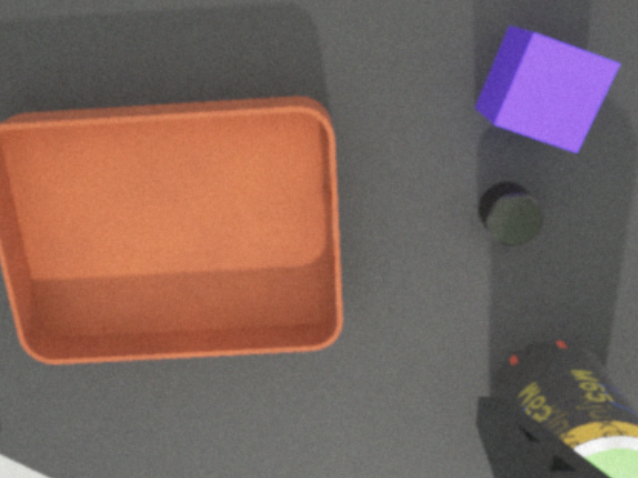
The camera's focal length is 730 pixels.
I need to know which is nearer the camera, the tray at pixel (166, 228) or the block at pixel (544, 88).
block
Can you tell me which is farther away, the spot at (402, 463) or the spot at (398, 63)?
spot at (402, 463)
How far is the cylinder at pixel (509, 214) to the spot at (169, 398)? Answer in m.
0.245
